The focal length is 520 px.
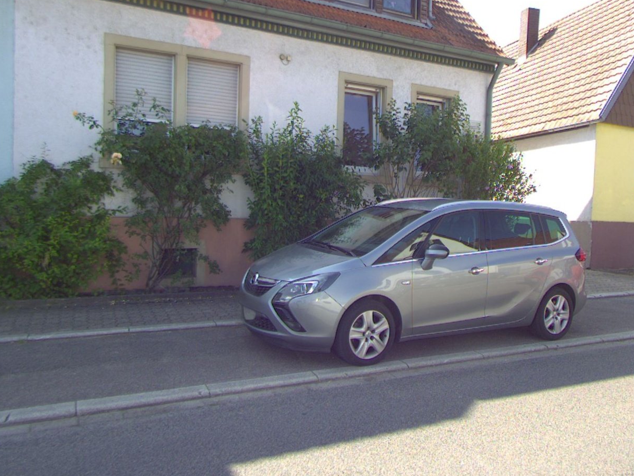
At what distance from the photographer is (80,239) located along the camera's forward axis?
734 centimetres

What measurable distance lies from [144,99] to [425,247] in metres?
5.39

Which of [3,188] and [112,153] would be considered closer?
[112,153]

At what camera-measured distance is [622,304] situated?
8.39 m

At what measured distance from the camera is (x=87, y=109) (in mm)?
7799

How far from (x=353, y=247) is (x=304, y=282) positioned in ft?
2.00

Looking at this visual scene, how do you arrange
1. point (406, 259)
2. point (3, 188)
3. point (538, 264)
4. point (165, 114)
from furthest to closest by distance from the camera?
point (165, 114)
point (3, 188)
point (538, 264)
point (406, 259)

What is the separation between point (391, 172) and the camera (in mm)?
9345

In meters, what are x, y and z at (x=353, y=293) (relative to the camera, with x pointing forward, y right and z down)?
(4.96, 0.35, 0.51)

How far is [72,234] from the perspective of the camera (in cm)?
747

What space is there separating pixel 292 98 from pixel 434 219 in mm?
4576

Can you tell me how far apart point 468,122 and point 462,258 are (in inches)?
238

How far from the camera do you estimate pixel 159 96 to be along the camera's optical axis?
8.33m

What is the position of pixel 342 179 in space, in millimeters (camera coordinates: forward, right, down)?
(8639, 426, -957)

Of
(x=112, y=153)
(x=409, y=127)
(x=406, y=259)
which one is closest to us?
(x=406, y=259)

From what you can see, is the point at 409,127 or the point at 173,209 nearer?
the point at 173,209

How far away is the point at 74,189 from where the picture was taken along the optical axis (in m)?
7.40

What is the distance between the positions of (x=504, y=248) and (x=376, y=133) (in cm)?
472

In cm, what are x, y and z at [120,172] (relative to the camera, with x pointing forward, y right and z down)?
(786, -297, -96)

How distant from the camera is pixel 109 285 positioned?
8.07 meters

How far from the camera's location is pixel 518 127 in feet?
50.0

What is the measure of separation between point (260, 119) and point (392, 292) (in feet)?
15.7

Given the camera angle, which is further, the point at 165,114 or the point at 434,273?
the point at 165,114
